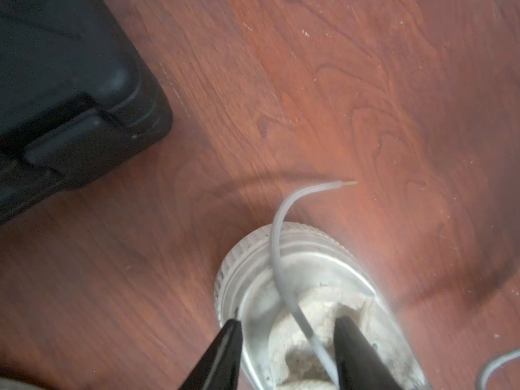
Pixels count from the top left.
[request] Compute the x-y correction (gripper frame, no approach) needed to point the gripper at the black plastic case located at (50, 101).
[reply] 0.085 m to the left, 0.083 m up
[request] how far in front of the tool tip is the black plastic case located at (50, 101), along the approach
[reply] 0.022 m
